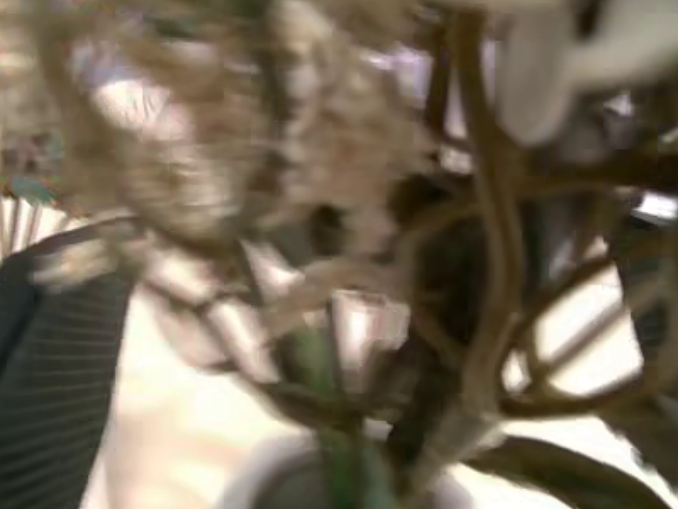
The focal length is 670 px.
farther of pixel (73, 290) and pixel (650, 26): Pixel (73, 290).
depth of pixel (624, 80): 5.8 cm.
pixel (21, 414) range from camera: 6.5 cm.
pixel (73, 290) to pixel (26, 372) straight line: 1.2 cm.
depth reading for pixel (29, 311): 6.7 cm.
